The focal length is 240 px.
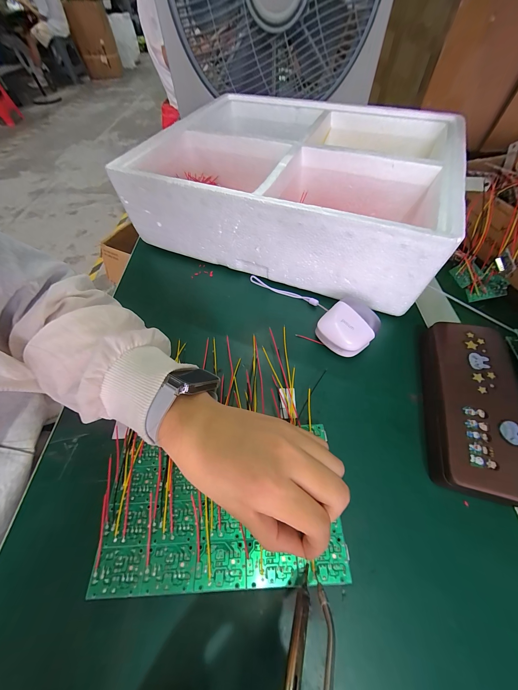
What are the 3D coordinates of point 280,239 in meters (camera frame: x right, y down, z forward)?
(0.023, -0.116, 0.260)

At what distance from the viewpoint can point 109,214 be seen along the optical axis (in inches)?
72.63

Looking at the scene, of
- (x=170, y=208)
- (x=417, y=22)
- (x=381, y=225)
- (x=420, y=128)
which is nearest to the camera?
(x=381, y=225)

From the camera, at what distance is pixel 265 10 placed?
374 mm

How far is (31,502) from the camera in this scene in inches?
7.66

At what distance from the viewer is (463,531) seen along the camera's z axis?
6.99 inches

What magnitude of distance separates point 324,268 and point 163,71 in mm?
2154

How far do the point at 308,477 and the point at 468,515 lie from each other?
14.8 cm

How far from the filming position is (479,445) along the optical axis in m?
0.178

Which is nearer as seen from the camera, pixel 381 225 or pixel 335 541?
pixel 335 541

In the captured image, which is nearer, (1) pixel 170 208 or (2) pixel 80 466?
(2) pixel 80 466

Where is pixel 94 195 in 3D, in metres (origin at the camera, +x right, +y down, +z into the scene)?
(-1.387, -1.266, 1.997)

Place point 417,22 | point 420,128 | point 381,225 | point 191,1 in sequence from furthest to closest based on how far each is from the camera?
1. point 417,22
2. point 191,1
3. point 420,128
4. point 381,225

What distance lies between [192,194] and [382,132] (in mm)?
337

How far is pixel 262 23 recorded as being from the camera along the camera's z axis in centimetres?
39.9

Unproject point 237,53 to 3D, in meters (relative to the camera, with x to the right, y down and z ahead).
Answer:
(-0.039, -0.513, 0.416)

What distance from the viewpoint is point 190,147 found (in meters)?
0.378

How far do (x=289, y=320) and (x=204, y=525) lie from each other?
0.216 metres

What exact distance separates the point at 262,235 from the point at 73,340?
0.687 feet

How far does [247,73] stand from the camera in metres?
0.433

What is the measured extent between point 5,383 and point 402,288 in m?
0.368

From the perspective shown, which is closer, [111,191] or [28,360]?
[28,360]

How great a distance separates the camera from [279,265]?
28.9cm
